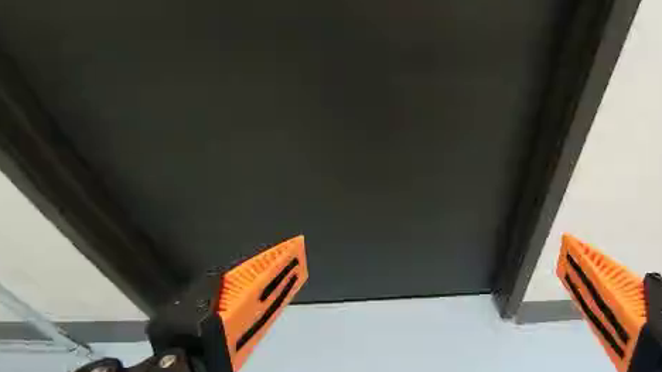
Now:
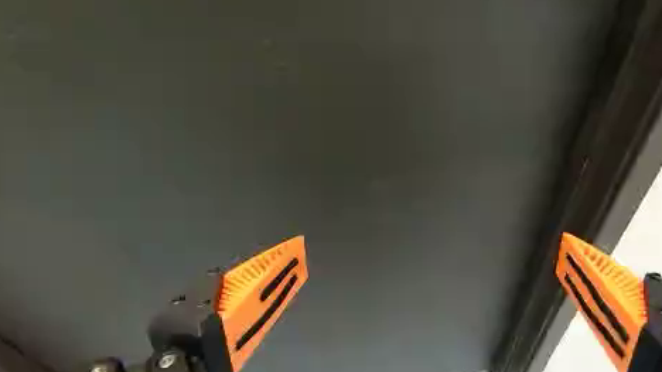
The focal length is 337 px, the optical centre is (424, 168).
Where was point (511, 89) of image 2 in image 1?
[507, 9]
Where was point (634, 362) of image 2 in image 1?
on the gripper
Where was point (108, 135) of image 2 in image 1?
[226, 26]
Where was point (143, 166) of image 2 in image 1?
[245, 54]
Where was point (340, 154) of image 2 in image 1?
[380, 56]
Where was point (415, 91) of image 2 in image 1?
[437, 5]
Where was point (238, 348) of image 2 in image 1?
on the gripper
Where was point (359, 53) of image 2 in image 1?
out of view
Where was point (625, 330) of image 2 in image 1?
on the gripper
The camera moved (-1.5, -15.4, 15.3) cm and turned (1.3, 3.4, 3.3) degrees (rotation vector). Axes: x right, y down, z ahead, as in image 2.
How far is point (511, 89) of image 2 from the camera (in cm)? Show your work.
Same point in image 1: (507, 9)
Lens distortion: small
Corrected for the turn = (507, 9) rotated by (-1.3, -3.4, -3.3) degrees = (477, 16)
Disparity in y = 16 - 89 = -73 px
Pixels from centre = 16 - 168 = -152 px
Depth = (focal length * move down - pixels from centre * move ahead) / disparity = (337 * (-15.4) - (-152) * 15.3) / (-73) = (-5189.8 - (-2325.6)) / (-73) = -2864.2 / (-73) = 39.2 cm
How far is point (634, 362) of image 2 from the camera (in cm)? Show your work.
Same point in image 1: it moves with the camera, so can't triangulate
Depth ~ 11.6 cm
